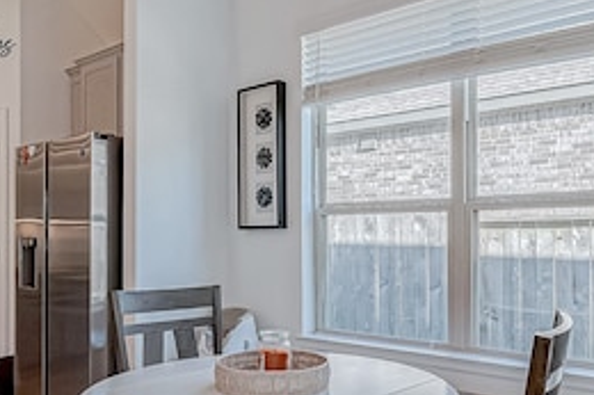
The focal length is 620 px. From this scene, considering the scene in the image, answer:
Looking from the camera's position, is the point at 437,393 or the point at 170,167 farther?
the point at 170,167

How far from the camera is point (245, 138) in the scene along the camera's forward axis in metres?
3.84

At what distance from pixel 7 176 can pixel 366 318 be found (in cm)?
285

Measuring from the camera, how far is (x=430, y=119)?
10.2ft

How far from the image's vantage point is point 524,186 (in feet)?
9.08

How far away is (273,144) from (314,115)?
0.30m

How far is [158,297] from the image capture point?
2565 millimetres

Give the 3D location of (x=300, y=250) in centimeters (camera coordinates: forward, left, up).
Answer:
(354, -2, -31)

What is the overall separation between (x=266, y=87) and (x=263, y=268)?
1077 mm

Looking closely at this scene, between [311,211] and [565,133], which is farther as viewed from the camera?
[311,211]

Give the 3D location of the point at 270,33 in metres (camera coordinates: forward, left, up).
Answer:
(3.77, 0.16, 0.98)

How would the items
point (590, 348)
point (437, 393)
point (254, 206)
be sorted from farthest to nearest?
point (254, 206)
point (590, 348)
point (437, 393)

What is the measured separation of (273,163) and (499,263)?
143 centimetres

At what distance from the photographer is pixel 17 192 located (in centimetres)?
406

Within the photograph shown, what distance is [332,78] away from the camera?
3.48 meters

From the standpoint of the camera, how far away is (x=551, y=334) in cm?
138

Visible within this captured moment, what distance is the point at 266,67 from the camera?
12.4 feet

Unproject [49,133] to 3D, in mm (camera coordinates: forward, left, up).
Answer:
(4765, 1891, 479)

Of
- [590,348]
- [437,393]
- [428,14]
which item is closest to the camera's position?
[437,393]

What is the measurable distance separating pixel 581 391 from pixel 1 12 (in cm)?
446

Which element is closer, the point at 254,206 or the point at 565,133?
the point at 565,133

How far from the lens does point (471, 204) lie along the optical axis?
9.62ft

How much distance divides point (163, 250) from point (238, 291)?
0.57 meters
